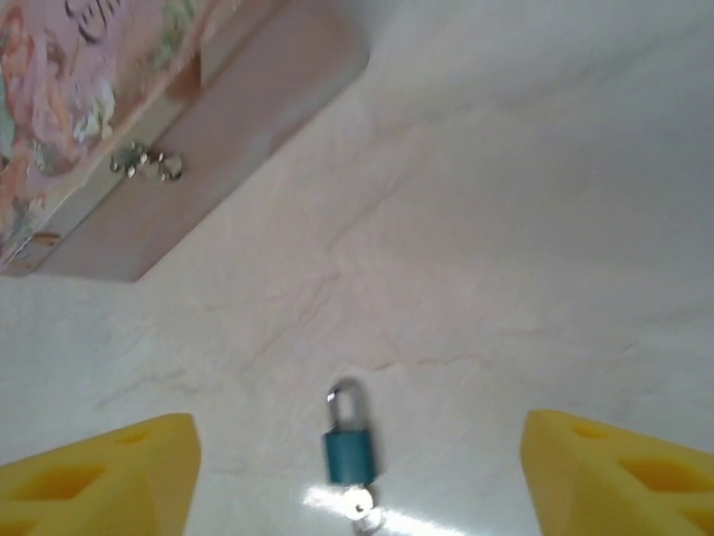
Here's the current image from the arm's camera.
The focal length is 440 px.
How far into the scene is the small grey key at pixel <360, 505>, counting from the camera? Answer in a sentence. -> It's about 21.5 cm away.
Give me the range from the camera to the spot at pixel <333, 231>. Tell me briefly. -> Somewhere near 24.4 cm.
Work out how far the spot at pixel <333, 231> is from the small grey key at pixel <360, 505>. Tell me briefly. -> Straight line: 14.1 cm.
the depth at the spot at pixel <240, 459>? Tell me briefly. -> Around 25.7 cm.
Is the spot at pixel <208, 374> or is the spot at pixel <614, 420> the farther one from the camera? Answer in a sentence. -> The spot at pixel <208, 374> is the more distant one.
The spot at pixel <333, 235> and the spot at pixel <624, 390>: which of them is farther from the lens? Answer in a sentence. -> The spot at pixel <333, 235>, it's more distant.
Let me know the depth of the spot at pixel <658, 236>. Answer in a sentence. -> It's about 17.0 cm away.
